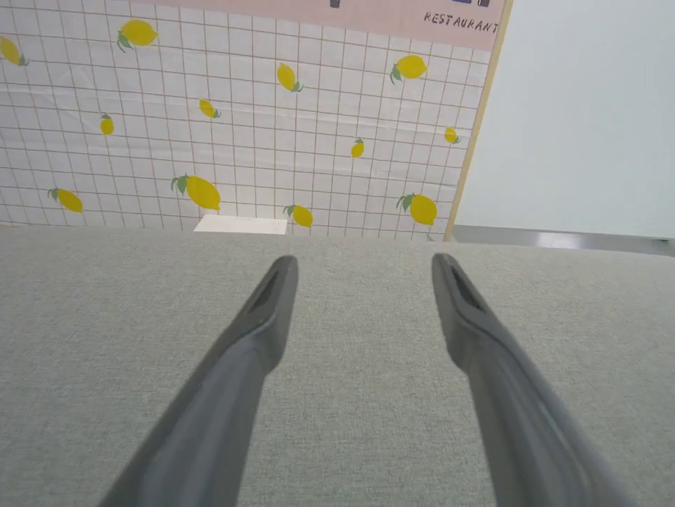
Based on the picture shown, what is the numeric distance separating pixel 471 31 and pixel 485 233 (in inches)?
26.68

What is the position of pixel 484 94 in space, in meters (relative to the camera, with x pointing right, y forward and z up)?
(0.352, 0.789, 0.379)

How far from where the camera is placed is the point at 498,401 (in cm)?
6.6

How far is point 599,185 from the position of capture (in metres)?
1.108

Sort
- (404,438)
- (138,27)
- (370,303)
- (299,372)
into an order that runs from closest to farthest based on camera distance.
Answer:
(404,438)
(299,372)
(370,303)
(138,27)

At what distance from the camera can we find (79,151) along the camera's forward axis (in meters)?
0.823

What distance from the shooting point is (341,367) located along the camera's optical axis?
0.840 ft

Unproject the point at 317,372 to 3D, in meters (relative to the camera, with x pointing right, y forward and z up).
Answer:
(-0.014, 0.251, -0.085)

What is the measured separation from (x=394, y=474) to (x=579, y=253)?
450 mm

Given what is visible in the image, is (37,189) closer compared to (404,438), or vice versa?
(404,438)

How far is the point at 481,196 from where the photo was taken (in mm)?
1106

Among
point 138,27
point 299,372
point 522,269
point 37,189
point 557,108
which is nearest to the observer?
point 299,372

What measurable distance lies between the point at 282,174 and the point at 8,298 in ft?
2.096

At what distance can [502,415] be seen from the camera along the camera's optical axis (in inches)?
2.53

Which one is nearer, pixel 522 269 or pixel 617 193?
pixel 522 269

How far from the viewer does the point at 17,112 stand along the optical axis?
0.767m

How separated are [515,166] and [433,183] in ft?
1.186

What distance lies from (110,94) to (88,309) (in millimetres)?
684

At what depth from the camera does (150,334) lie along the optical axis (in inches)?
10.64

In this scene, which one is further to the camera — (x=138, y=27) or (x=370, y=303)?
(x=138, y=27)

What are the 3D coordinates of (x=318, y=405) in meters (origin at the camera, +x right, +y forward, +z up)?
(-0.012, 0.229, -0.099)

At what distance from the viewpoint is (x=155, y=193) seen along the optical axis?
885mm

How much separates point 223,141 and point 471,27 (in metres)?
0.617
